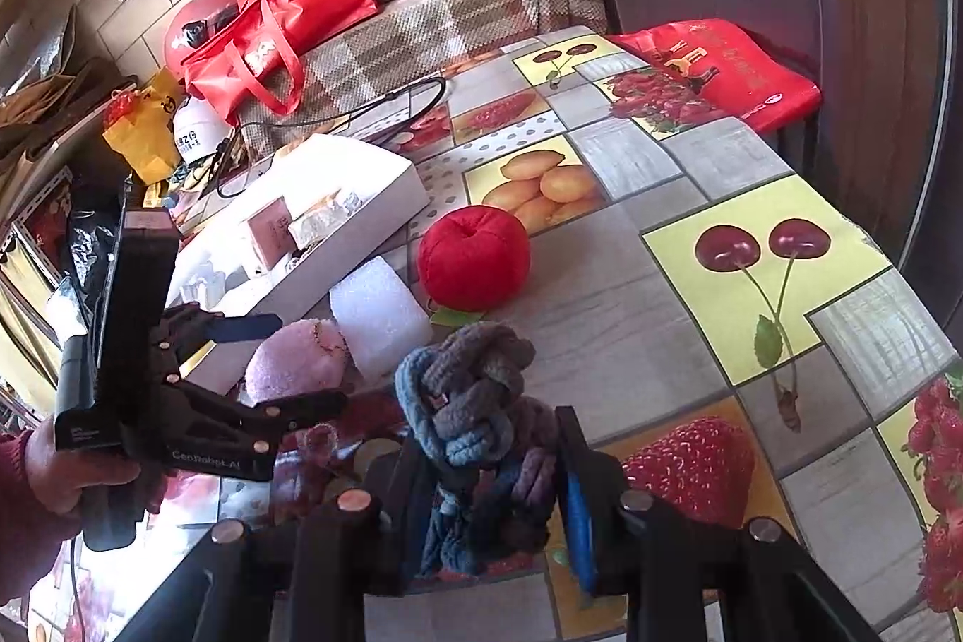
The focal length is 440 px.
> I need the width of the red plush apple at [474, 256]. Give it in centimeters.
6.5 cm
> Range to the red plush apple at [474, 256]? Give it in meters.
0.235 m
